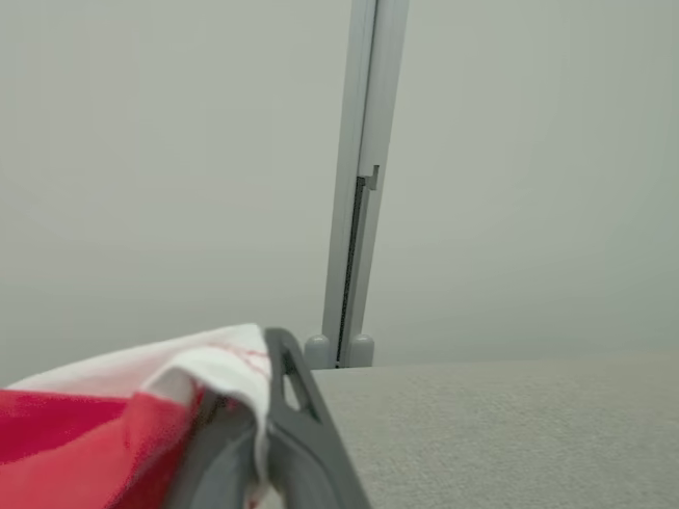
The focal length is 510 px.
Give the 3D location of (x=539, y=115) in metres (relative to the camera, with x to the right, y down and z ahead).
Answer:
(0.278, -0.193, 0.777)

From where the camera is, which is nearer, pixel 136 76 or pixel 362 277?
pixel 136 76

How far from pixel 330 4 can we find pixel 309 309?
0.410 meters

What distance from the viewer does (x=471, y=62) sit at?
726mm

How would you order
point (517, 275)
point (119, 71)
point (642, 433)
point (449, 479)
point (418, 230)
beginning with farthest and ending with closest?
point (517, 275), point (418, 230), point (119, 71), point (642, 433), point (449, 479)

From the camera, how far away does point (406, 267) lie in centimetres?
80.0

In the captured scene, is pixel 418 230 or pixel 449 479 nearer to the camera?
pixel 449 479

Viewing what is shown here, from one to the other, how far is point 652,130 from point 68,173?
33.05 inches

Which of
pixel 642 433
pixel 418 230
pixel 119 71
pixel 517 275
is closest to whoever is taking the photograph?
pixel 642 433

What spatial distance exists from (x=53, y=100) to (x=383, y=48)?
0.417 meters

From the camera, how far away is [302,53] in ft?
2.179

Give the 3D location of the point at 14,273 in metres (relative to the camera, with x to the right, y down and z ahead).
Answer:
(-0.440, 0.024, 0.640)

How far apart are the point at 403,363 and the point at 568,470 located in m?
0.510

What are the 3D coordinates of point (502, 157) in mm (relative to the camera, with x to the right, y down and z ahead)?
(232, -137, 781)

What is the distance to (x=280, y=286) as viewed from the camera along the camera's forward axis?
755 millimetres

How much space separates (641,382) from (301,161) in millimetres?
465

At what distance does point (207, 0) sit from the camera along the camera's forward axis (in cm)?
61.5

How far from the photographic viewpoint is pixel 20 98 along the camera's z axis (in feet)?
1.917

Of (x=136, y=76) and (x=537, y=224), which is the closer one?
(x=136, y=76)

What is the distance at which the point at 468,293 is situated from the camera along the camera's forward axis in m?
0.844

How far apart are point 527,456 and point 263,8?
1.848 feet

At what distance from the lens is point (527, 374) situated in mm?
501

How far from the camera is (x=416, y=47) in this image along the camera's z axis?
2.296ft
